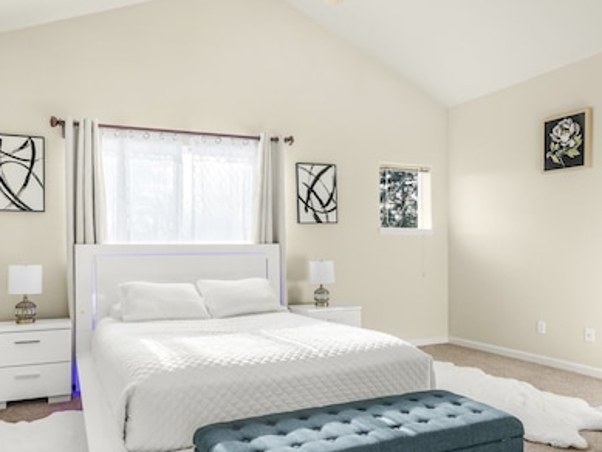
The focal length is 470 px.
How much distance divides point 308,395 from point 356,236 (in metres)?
3.09

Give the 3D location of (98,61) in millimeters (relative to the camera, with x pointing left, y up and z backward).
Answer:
(1736, 1404, -3900)

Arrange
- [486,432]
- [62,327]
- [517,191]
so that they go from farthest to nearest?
[517,191], [62,327], [486,432]

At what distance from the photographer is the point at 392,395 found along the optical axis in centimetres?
229

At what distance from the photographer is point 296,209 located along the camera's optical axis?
15.5ft

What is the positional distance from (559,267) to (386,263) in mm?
1586

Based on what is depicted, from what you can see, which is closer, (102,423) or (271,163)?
(102,423)

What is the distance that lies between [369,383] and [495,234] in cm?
337

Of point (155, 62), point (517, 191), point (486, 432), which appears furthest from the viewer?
point (517, 191)

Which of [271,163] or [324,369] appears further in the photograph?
[271,163]

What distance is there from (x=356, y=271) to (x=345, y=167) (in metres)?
1.11

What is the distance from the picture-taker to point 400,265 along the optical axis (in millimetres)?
5335

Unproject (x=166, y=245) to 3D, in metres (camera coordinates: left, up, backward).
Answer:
(1.17, -0.17, -3.94)

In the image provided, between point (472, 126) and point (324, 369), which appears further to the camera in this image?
point (472, 126)

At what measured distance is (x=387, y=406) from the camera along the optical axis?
205 cm

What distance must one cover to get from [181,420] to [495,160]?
438cm

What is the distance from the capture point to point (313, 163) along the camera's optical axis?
4.86 meters

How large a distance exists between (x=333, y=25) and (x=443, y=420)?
13.9 ft

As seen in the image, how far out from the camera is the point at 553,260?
4.61 m

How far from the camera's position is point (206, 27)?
439 cm

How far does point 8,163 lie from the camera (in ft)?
11.5

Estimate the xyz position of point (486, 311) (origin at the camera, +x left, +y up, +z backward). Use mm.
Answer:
(-1951, -925, -5196)

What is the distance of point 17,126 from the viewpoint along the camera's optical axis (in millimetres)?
3587
